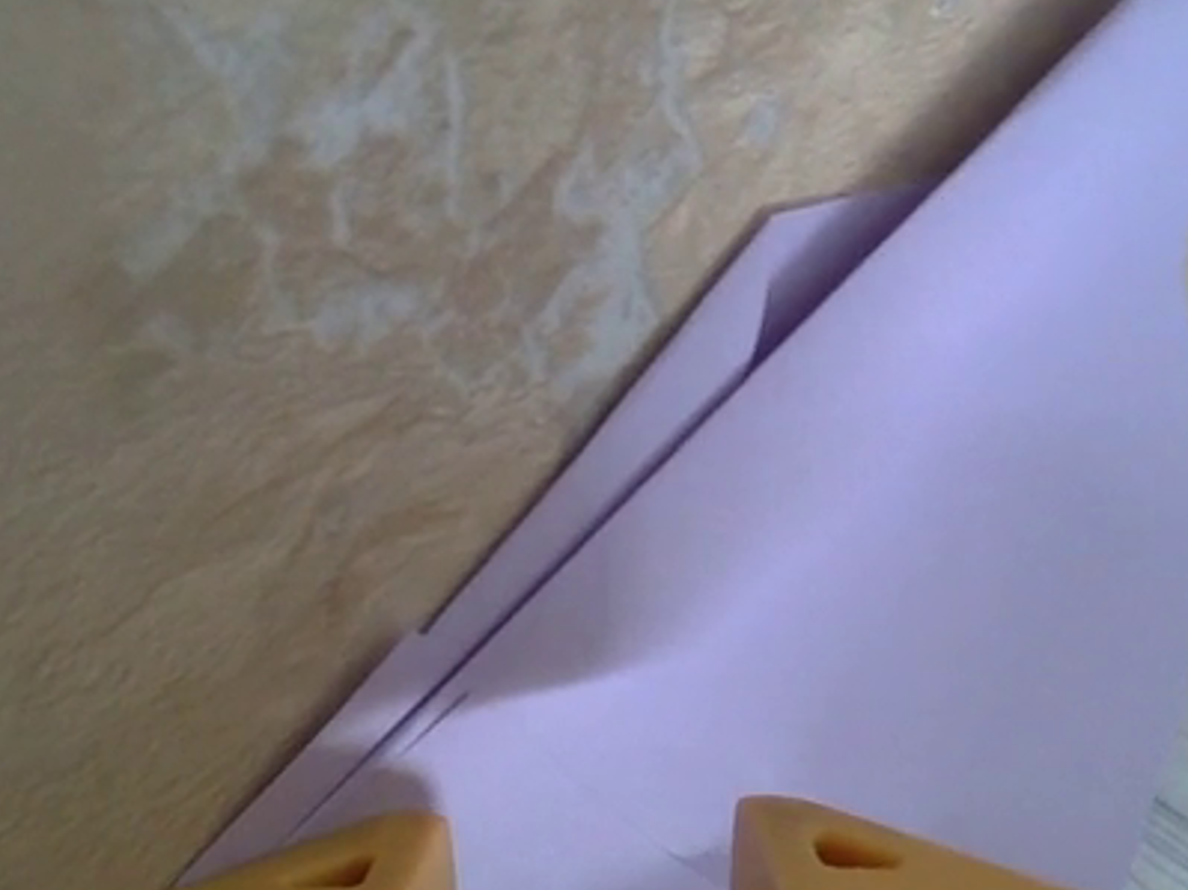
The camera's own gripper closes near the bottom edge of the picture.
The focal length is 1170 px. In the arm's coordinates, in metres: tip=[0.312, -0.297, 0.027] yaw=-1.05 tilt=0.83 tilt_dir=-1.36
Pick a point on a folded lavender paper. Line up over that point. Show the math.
Folded lavender paper: at (942, 552)
Going straight down, the gripper lands at: (524, 800)
Offset right in the picture: about 0.059 m
Offset up in the picture: about -0.008 m (as if seen from straight overhead; perspective puts the point's pixel above the landing spot)
Picture right, in the arm's axes = (cos(yaw), sin(yaw)) = (cos(-1.05), sin(-1.05)) = (0.498, -0.867)
Picture up, in the arm's axes = (-sin(yaw), cos(yaw)) = (0.867, 0.498)
Move = offset right * picture right + offset up * picture up = 0.059 * (0.498, -0.867) + (-0.008) * (0.867, 0.498) = (0.022, -0.055) m
Target = tip + move = (0.312, -0.297) + (0.022, -0.055) = (0.334, -0.352) m
Distance to move = sqrt(0.022^2 + (-0.055)^2) = 0.059 m
Lined up before the move (within 0.02 m)? 0.059 >= 0.02, so no
